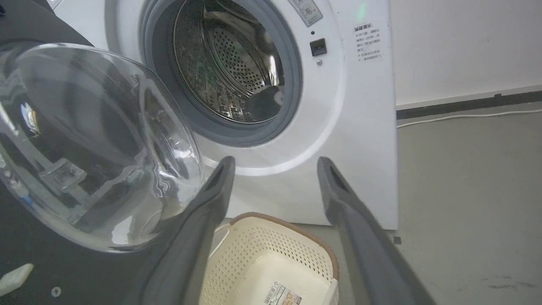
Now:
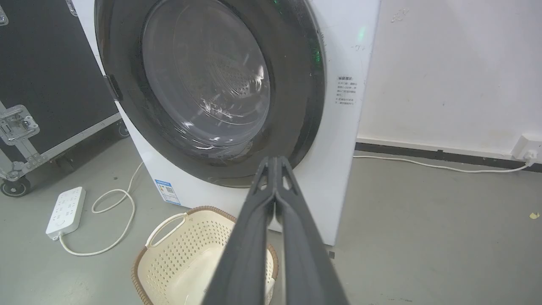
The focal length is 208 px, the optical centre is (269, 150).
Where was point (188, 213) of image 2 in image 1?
[231, 223]
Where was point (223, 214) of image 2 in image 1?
[267, 218]
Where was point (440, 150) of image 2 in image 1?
[498, 94]
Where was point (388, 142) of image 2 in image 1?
[432, 102]
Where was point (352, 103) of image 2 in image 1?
[380, 55]
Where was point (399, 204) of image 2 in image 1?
[465, 168]
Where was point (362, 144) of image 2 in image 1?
[404, 111]
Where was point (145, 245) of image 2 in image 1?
hidden
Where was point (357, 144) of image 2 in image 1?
[398, 112]
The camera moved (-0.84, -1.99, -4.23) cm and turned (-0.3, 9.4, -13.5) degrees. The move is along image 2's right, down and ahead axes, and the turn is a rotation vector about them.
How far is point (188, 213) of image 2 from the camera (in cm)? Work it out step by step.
Same point in image 1: (231, 223)
Lens distortion: small
Corrected for the turn = (231, 223) rotated by (0.3, -9.4, 13.5) degrees = (178, 210)
Disparity in x = 178 − 188 = -10 px
Pixels from centre = 178 − 269 = -91 px
Depth = (focal length × move right − pixels from centre × move ahead) / disparity = (208 × (-0.84) − (-91) × (-4.23)) / (-10) = (-174.72 − 384.93) / (-10) = -559.65 / (-10) = 56.0 cm
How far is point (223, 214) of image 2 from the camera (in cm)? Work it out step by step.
Same point in image 1: (267, 218)
Lens distortion: small
Corrected for the turn = (267, 218) rotated by (0.3, -9.4, 13.5) degrees = (217, 212)
Disparity in x = 217 − 223 = -6 px, too small to triangulate
Depth ≈ 55.9 cm
